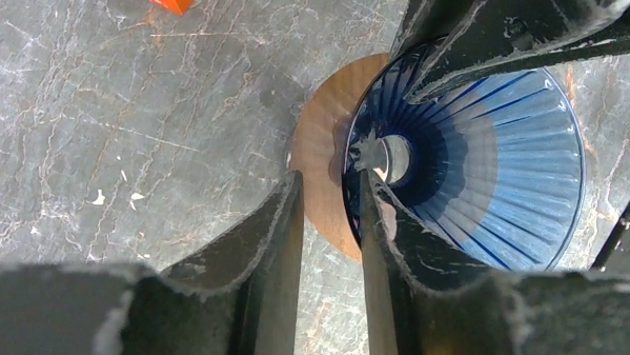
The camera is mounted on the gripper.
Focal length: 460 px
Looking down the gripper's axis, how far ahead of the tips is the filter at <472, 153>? Roughly 41 mm.
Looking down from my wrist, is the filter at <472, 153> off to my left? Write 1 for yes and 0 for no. 0
